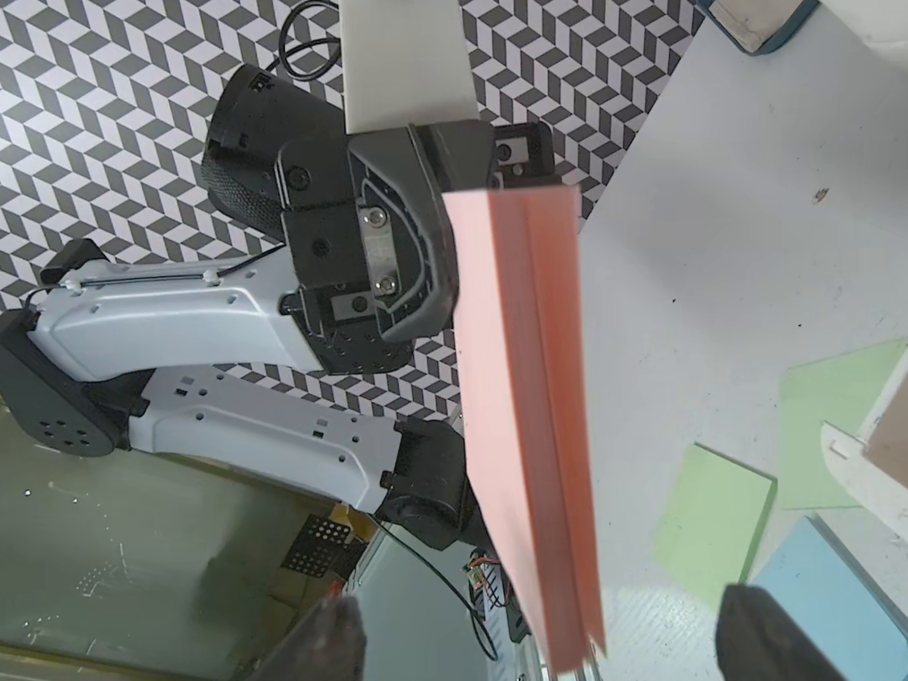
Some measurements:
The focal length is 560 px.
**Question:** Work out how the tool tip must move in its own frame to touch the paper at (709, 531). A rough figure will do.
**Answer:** Right by 0.12 meters, then down by 0.18 meters, then forward by 0.17 meters

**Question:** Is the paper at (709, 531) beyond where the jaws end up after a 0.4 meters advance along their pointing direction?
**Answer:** No

